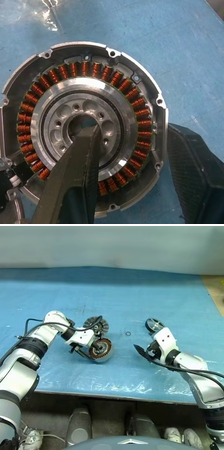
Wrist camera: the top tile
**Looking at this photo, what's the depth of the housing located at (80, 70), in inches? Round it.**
About 4 in.

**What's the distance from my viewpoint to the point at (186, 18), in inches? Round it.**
About 6 in.

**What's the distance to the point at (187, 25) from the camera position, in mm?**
About 157 mm.

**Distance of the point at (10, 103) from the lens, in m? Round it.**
About 0.11 m.

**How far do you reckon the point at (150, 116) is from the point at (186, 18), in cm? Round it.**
About 11 cm.

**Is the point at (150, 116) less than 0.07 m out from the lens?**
No.

